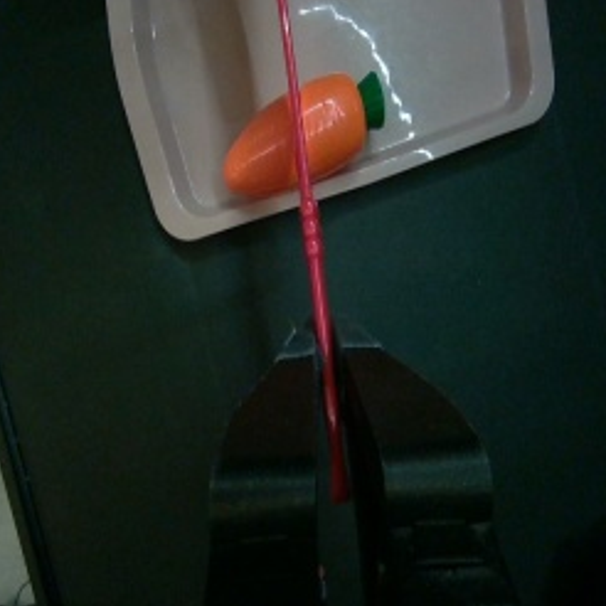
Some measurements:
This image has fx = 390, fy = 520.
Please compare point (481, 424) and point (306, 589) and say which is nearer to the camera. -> point (306, 589)
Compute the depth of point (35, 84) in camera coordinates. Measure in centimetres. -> 20.1 centimetres
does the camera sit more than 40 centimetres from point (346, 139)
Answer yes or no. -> no
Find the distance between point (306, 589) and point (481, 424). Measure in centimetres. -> 17.0 centimetres
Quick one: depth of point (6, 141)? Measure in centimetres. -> 19.9 centimetres
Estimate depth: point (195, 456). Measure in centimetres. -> 19.8 centimetres
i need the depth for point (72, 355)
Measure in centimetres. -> 19.7 centimetres
